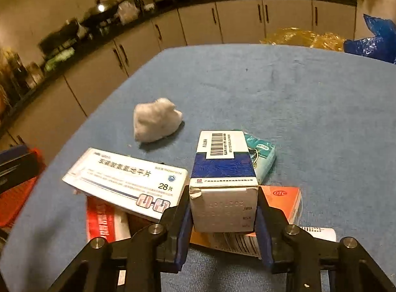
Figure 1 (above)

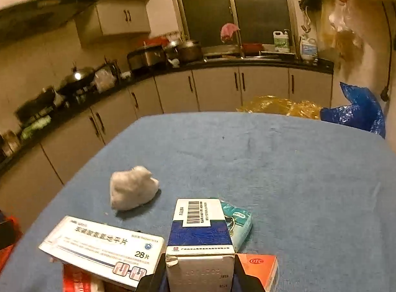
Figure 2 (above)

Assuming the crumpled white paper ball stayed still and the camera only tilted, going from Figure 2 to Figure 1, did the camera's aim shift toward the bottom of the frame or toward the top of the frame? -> toward the bottom of the frame
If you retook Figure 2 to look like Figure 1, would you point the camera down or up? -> down
